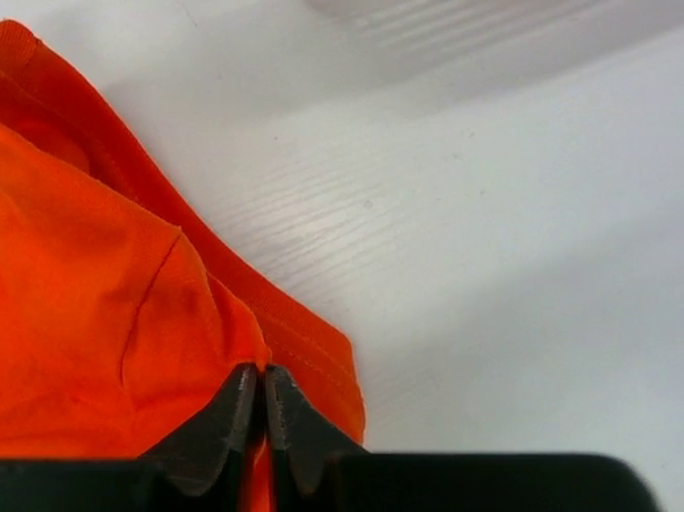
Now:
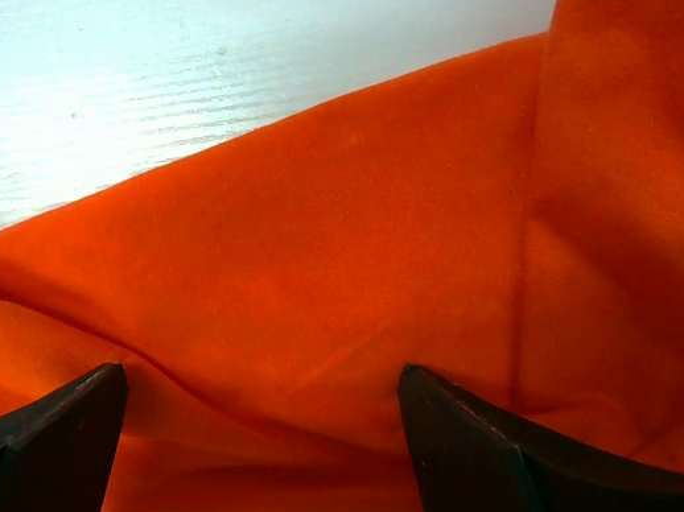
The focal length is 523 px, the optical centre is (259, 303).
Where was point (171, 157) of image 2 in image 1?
out of view
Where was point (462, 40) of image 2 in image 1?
out of view
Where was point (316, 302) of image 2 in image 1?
out of view
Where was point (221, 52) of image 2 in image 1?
out of view
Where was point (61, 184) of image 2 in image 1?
out of view
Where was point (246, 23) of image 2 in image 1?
out of view
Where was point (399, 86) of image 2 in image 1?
out of view
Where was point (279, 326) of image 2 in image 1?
out of view
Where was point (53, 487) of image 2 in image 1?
on the gripper
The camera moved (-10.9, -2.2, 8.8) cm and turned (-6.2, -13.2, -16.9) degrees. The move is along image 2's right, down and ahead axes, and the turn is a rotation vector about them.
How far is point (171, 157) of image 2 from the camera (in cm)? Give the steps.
Same point in image 1: out of view, so can't triangulate
Estimated depth ≈ 15.4 cm
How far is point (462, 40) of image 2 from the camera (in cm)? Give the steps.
Same point in image 1: out of view, so can't triangulate
Estimated depth ≈ 14.0 cm
